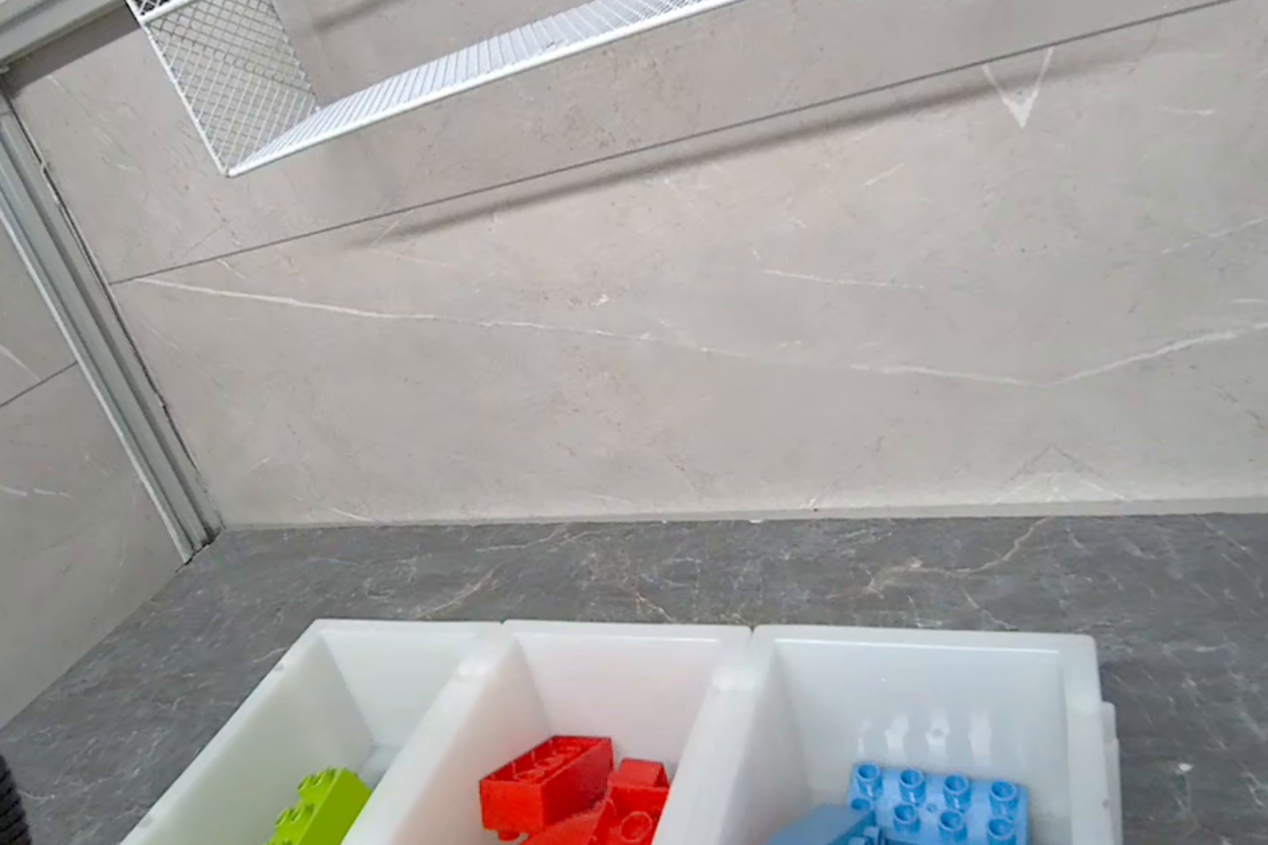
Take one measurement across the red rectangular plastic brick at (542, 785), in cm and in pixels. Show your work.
Real size ≈ 6.4 cm
Edge pixels: (481, 813), (613, 753)
Size in pixels = √((613 − 481)² + (813 − 753)²) = 145 px
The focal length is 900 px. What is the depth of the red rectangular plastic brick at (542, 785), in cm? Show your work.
Distance = focal length × real size / size in pixels = 900 × 6.4 / 145 = 39.7 cm
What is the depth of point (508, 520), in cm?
71.8
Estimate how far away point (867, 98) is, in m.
0.466
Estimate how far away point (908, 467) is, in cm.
54.9
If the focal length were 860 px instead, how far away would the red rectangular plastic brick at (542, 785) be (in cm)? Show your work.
Distance = focal length × real size / size in pixels = 860 × 6.4 / 145 = 38.0 cm
